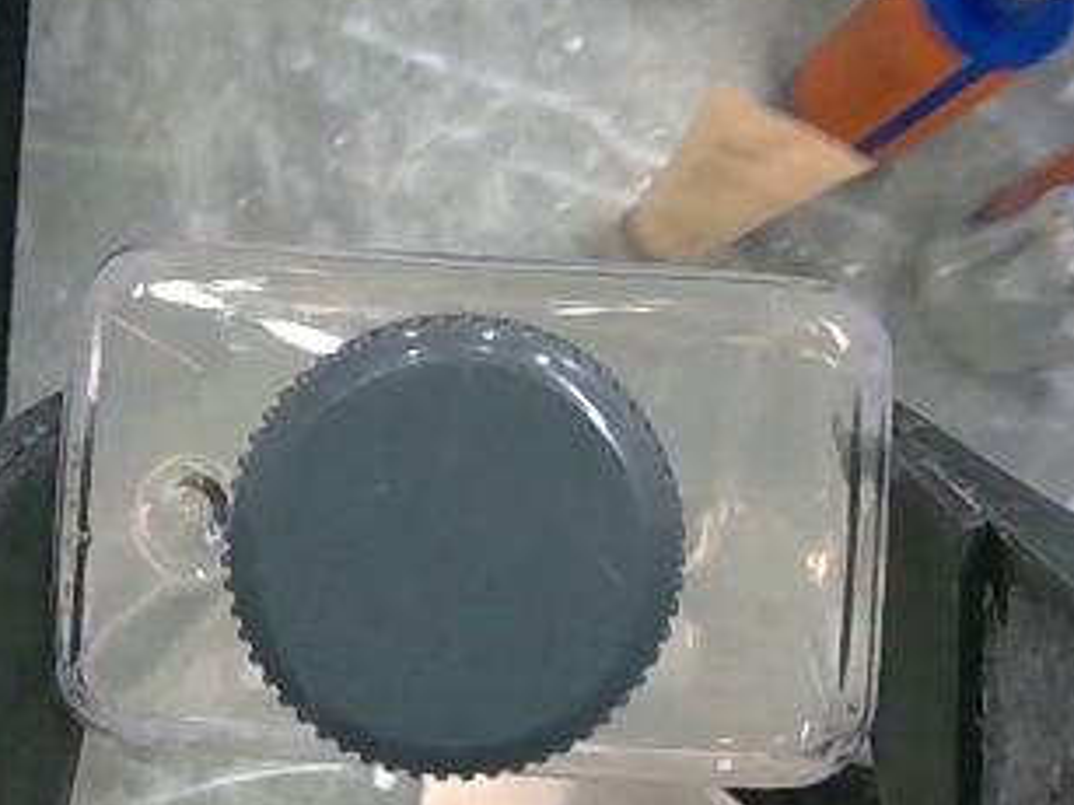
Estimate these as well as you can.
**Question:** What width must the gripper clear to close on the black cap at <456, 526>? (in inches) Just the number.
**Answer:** 1.4

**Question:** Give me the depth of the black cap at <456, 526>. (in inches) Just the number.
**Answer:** 4.2

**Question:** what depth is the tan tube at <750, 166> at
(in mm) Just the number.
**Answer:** 434

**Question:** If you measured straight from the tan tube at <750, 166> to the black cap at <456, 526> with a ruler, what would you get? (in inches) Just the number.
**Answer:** 13.3

